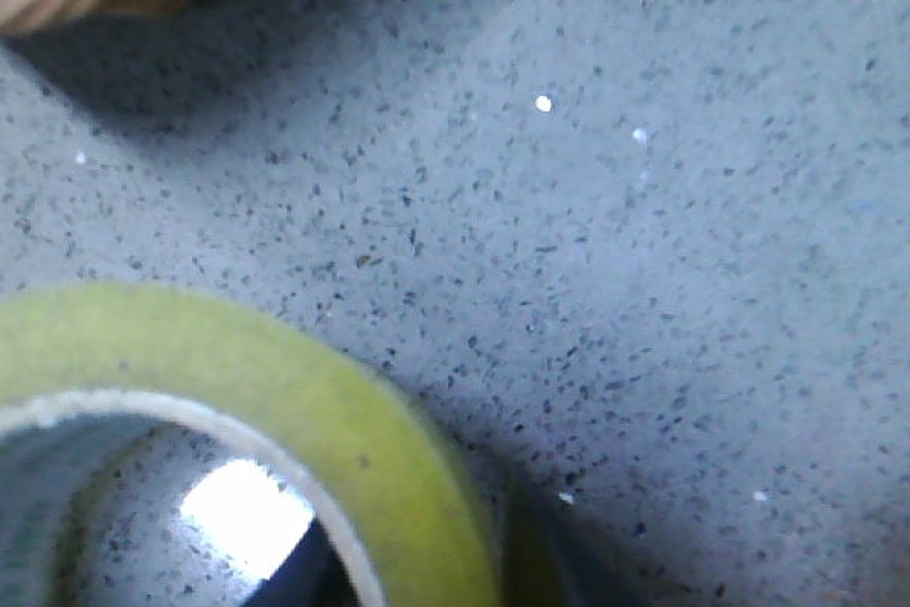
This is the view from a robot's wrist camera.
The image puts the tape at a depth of ten centimetres.
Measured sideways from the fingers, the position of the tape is five centimetres left.
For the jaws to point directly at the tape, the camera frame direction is up.
